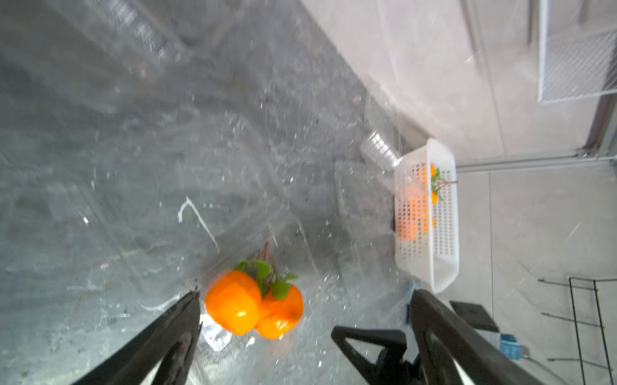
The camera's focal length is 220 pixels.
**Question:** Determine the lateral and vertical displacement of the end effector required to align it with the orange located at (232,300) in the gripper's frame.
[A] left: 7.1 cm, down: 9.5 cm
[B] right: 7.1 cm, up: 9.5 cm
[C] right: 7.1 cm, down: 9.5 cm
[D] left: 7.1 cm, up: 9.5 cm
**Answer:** [A] left: 7.1 cm, down: 9.5 cm

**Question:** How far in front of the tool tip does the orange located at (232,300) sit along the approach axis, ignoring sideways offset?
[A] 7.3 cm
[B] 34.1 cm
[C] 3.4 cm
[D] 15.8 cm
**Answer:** [A] 7.3 cm

